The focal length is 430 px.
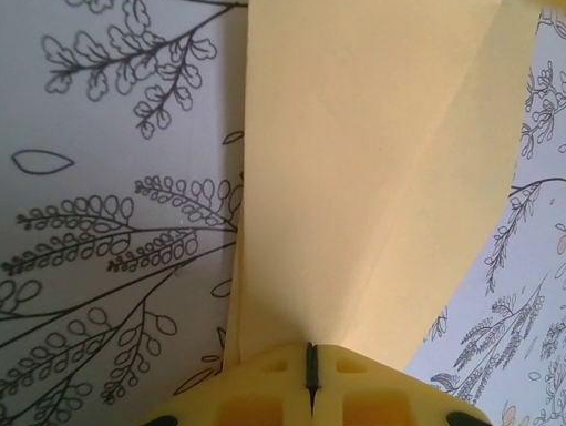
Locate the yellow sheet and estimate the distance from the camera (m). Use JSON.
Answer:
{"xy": [377, 163], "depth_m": 0.094}

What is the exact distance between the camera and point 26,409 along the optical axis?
6.5 centimetres

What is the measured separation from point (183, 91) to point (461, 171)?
81 mm

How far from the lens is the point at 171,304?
0.075 metres

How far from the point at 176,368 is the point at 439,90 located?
8.4 centimetres

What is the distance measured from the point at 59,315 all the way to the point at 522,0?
13.4 cm

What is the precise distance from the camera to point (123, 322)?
0.071 metres

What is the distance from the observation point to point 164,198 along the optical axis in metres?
0.070

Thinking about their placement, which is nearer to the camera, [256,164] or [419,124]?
[256,164]

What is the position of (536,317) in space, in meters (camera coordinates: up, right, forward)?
(-0.042, 0.102, 0.168)

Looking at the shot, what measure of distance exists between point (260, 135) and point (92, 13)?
31 mm

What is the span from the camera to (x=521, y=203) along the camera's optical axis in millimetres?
140

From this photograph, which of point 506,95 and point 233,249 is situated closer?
point 233,249

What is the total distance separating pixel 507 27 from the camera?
0.115 m

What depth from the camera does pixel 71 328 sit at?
0.217 ft

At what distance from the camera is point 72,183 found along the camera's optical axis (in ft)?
0.203

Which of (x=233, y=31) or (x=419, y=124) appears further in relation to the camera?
(x=419, y=124)

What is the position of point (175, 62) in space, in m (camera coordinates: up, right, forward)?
(0.023, -0.016, 0.067)
